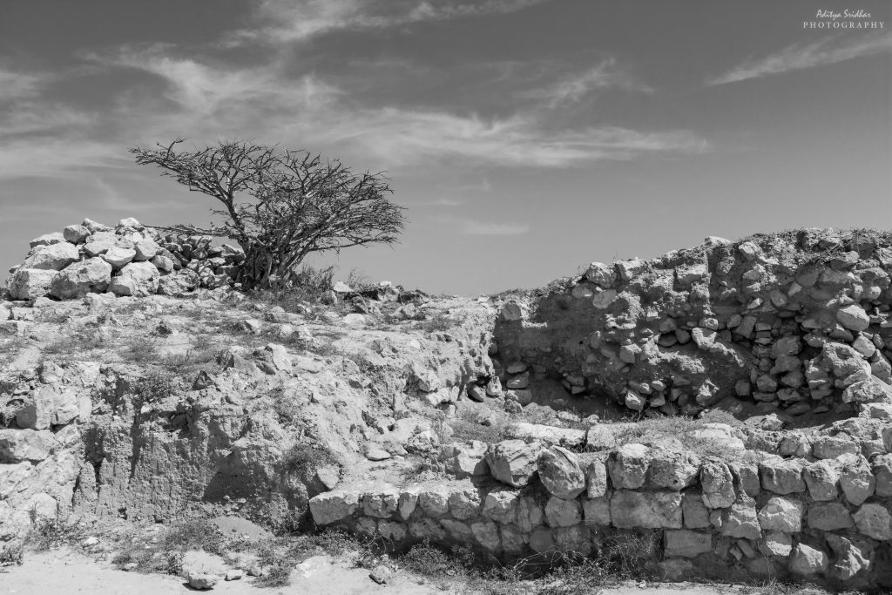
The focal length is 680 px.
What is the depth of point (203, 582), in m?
5.34
